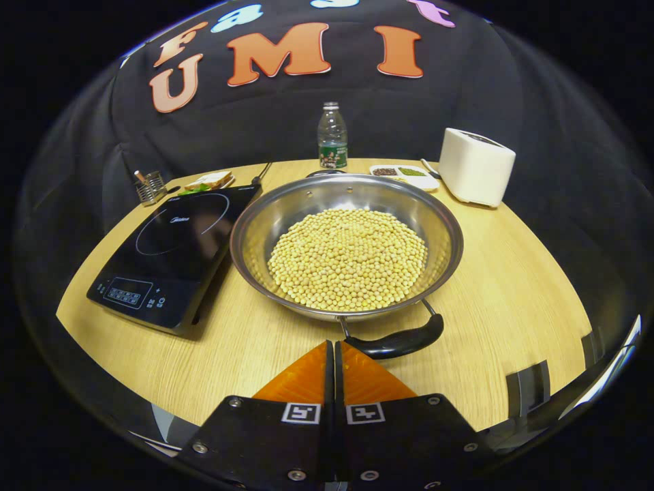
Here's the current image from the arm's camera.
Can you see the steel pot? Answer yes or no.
yes
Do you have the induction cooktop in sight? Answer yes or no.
yes
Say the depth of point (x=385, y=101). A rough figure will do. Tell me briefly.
22 inches.
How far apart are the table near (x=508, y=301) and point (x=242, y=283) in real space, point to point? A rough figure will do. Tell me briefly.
Estimated: 14 inches.
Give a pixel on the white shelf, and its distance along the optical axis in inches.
I don't see the white shelf anywhere in the frame.
